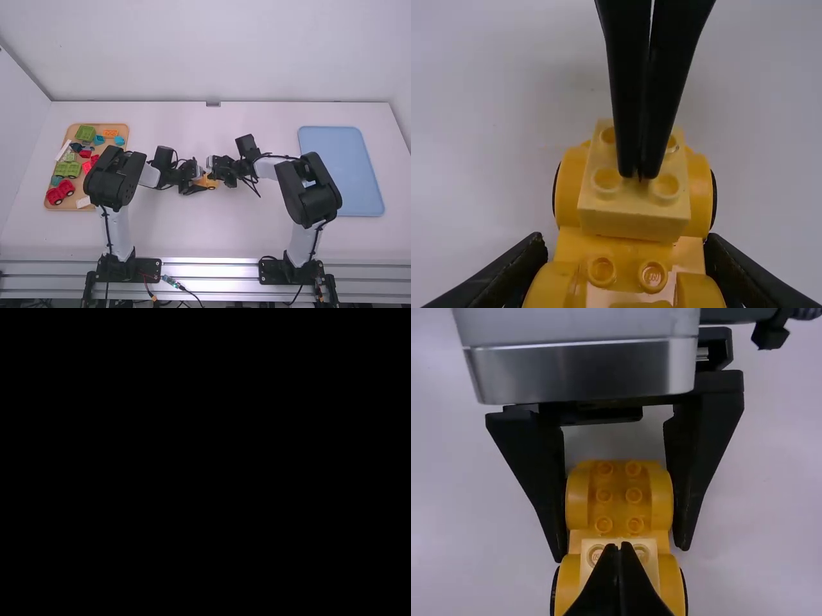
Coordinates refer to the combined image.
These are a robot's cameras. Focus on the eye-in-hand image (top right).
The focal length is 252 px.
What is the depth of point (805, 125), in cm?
14.6
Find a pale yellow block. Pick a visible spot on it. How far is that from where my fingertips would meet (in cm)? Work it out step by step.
Where the fingertips would meet: pixel (623, 247), depth ~ 9.5 cm
Pale yellow block: pixel (632, 221), depth ~ 7.5 cm
Forward = object depth - fingertip depth = 7.5 - 9.5 = -2.0 cm
Right of the fingertips ~ 0.3 cm
Down from the fingertips ~ -1.5 cm
Straight-line distance = sqrt(forward**2 + right**2 + down**2) = sqrt((-2.0)**2 + 0.3**2 + (-1.5)**2) = 2.5 cm
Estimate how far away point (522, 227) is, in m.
0.112
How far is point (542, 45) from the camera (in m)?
0.197
